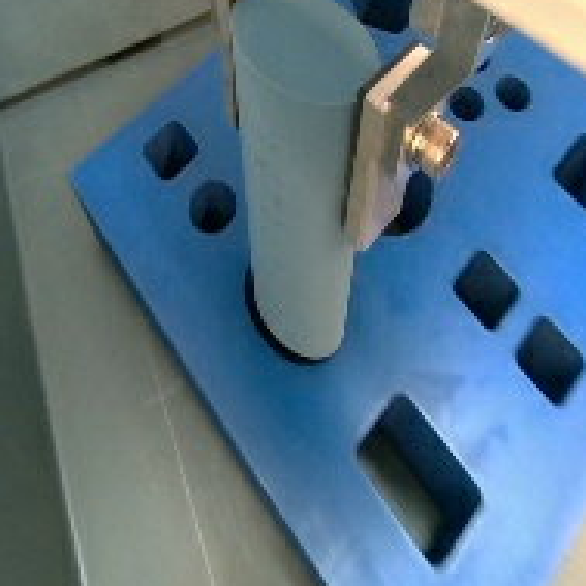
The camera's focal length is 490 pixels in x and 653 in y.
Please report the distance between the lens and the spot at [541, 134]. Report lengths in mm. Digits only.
242

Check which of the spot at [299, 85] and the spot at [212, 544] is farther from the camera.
spot at [212, 544]

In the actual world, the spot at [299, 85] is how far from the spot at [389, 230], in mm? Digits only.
171

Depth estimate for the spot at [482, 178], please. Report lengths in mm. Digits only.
232

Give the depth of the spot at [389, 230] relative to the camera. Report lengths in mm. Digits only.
274

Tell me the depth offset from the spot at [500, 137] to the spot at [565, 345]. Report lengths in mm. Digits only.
-32

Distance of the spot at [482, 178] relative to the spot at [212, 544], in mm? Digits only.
179

